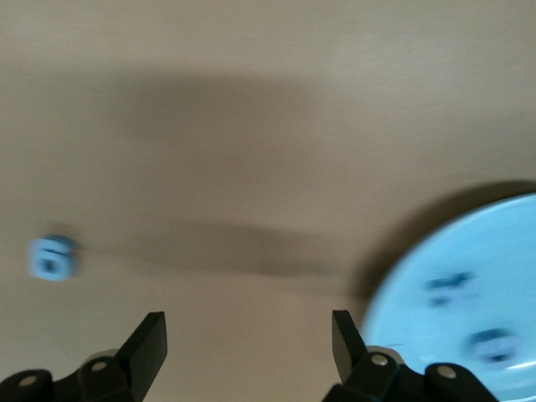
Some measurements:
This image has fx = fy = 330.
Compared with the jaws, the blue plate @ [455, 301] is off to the right.
